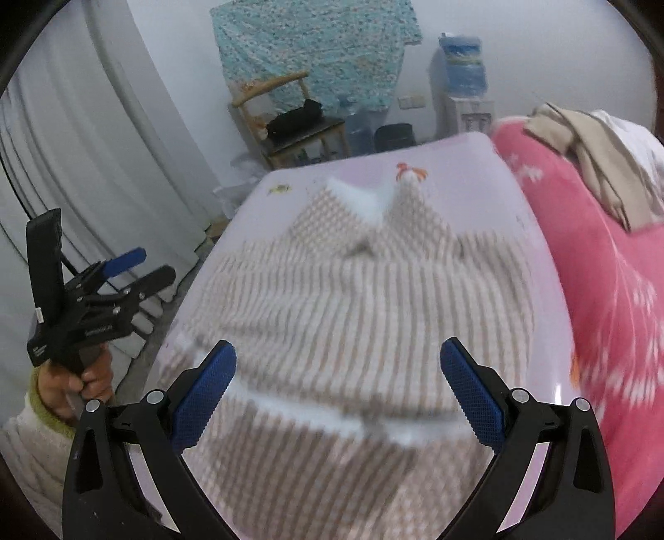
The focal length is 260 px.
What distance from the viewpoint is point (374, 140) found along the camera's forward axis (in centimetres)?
143.5

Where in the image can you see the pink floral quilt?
(614, 291)

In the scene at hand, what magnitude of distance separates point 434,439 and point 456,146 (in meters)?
0.50

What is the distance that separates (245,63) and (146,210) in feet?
3.79

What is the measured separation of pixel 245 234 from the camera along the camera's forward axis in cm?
46.6

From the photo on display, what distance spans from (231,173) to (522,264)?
1.69 metres

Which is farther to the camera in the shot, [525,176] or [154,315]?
[154,315]

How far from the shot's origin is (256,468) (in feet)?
0.55

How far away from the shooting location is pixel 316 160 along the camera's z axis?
5.497 ft

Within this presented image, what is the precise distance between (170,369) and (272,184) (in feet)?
1.52

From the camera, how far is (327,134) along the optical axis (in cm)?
103.0

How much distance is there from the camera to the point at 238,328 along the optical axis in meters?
0.28

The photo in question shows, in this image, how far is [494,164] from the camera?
35.3 cm

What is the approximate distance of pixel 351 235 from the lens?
13.30 inches

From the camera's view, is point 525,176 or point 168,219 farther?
point 168,219

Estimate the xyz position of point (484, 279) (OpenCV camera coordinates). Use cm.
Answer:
(14.4, 0.6, 22.3)

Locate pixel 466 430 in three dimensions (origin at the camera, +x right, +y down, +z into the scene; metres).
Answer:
(0.093, 0.115, 0.144)

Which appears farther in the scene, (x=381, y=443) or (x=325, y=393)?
(x=325, y=393)

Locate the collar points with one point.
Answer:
(374, 200)
